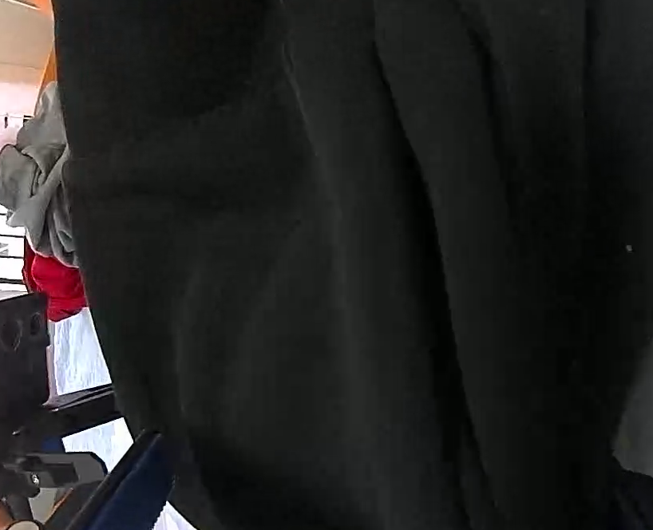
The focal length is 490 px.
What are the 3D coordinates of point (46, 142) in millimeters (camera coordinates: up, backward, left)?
(179, -607, 403)

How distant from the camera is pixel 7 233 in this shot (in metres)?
2.65

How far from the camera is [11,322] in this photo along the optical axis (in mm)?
225

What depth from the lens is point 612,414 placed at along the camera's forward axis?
3.39 inches

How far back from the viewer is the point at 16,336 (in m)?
0.23

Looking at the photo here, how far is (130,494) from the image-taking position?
0.290ft

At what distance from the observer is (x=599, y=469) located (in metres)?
0.07

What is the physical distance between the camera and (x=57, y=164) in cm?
60.5

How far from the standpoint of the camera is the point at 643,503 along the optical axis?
0.213 feet

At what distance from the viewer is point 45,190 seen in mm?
609
